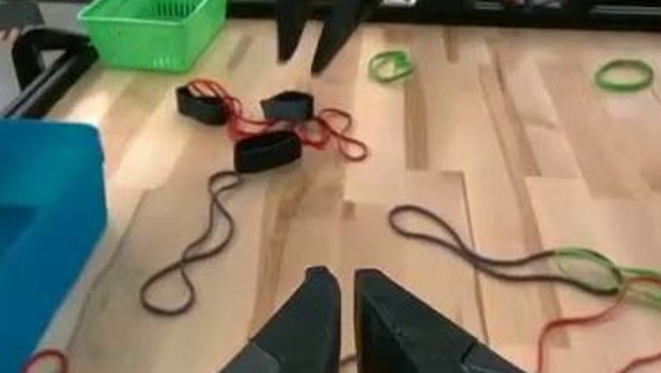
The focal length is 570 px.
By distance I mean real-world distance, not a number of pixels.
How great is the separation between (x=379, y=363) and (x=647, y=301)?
0.312m

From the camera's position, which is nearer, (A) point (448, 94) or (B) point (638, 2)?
(A) point (448, 94)

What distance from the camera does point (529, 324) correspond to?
323mm

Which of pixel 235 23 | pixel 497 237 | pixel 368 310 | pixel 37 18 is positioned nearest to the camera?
pixel 368 310

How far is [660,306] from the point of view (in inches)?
13.23

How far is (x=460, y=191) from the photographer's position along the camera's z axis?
0.416 meters

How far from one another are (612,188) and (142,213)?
335mm

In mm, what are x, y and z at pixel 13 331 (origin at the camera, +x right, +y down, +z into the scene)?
(-159, 73, 276)

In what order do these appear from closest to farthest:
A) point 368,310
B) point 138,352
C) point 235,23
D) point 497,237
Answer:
point 368,310 → point 138,352 → point 497,237 → point 235,23

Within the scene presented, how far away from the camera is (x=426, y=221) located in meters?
0.389

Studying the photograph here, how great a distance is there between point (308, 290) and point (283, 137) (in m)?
0.353

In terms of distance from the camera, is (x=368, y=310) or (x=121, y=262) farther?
(x=121, y=262)

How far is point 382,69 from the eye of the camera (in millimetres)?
565

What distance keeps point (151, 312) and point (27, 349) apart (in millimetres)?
67

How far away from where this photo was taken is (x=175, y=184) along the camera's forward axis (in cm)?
41.7

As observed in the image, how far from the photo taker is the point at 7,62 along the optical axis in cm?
247.1

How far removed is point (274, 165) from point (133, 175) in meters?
0.108

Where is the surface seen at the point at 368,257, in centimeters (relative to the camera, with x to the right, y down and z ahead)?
(2.3, 4.4, 36.2)

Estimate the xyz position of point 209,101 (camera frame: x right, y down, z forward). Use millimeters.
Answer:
(-105, -73, 488)

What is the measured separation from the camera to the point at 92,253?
0.360 meters

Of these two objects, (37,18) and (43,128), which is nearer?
(43,128)

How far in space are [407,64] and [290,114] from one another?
15.9 cm

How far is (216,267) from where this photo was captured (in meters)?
0.353
